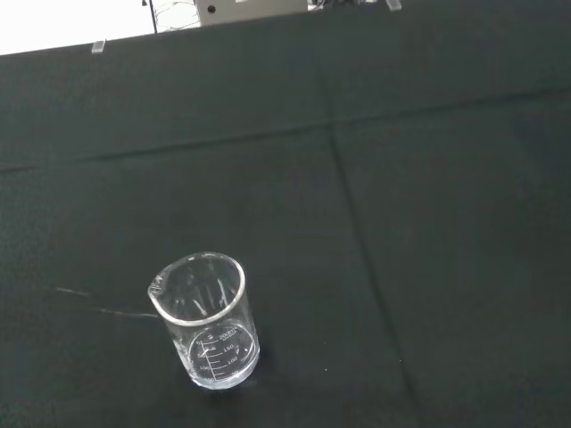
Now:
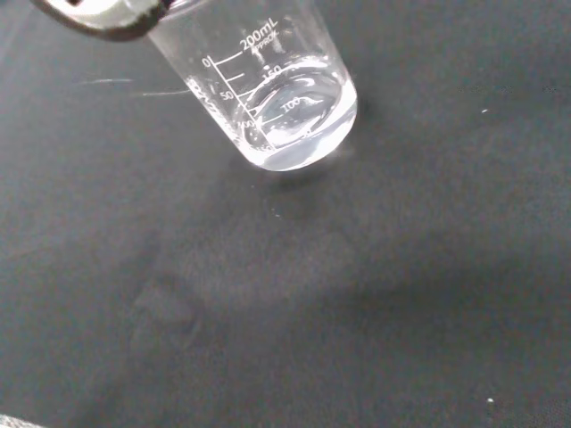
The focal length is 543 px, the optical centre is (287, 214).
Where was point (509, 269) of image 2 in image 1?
out of view
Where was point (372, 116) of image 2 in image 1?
[267, 360]
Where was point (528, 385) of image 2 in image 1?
out of view
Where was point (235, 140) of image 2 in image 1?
[190, 370]
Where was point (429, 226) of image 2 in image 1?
out of view
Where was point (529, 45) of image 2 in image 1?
[347, 334]
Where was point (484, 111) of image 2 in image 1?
[325, 370]
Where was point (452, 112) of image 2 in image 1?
[310, 367]
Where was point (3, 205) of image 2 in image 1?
out of view
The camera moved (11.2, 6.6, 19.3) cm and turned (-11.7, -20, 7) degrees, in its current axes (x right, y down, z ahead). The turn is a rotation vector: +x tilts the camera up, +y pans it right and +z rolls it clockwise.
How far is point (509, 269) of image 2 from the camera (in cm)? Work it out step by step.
Same point in image 1: out of view, so can't triangulate
Depth by eye ≈ 18.6 cm
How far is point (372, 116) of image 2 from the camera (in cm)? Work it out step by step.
Same point in image 1: (267, 360)
Lens distortion: small
With the camera's turn undone = (267, 360) rotated by (11.7, 20, -7) degrees = (472, 239)
Parallax in y = 239 − 116 = 123 px
Pixels from centre = 239 − 214 = 25 px
Depth = (focal length × move down − pixels from centre × move ahead) / parallax = (543 × 6.6 − 25 × 19.3) / 123 = (3583.8 − 482.5) / 123 = 3101.3 / 123 = 25.2 cm
